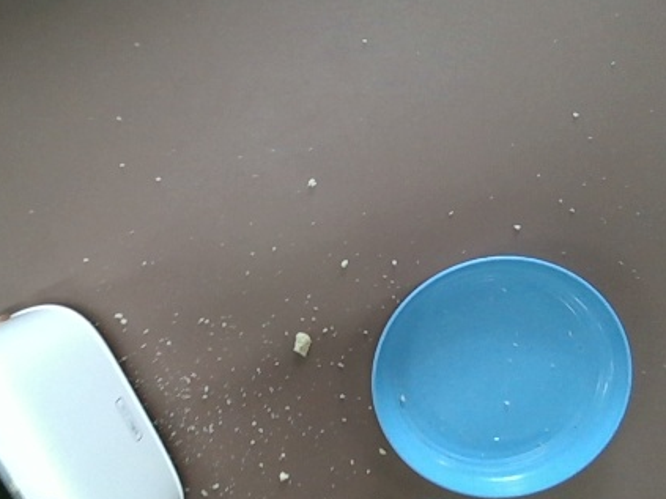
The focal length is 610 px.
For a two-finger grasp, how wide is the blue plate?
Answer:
19.6 cm
